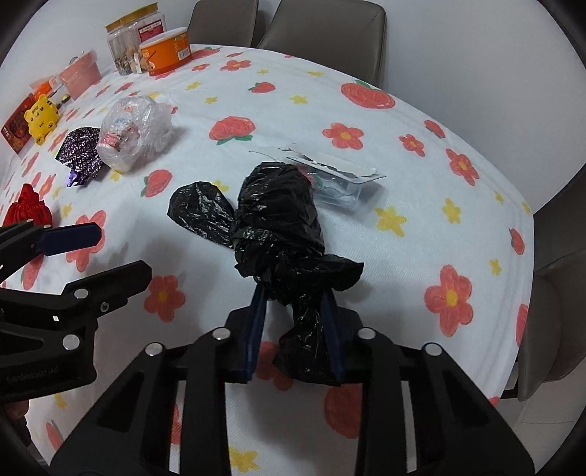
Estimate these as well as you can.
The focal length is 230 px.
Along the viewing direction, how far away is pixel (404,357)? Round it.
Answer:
Approximately 0.07 meters.
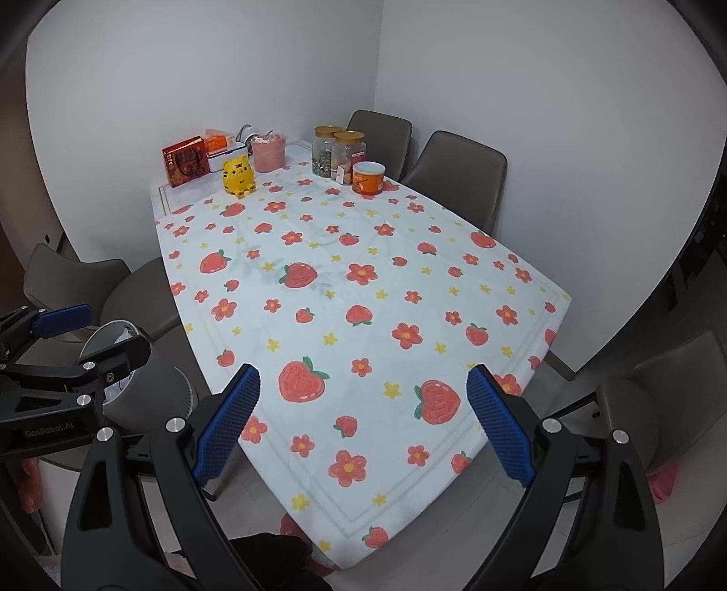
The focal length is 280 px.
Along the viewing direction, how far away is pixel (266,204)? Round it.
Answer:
Approximately 0.82 meters.
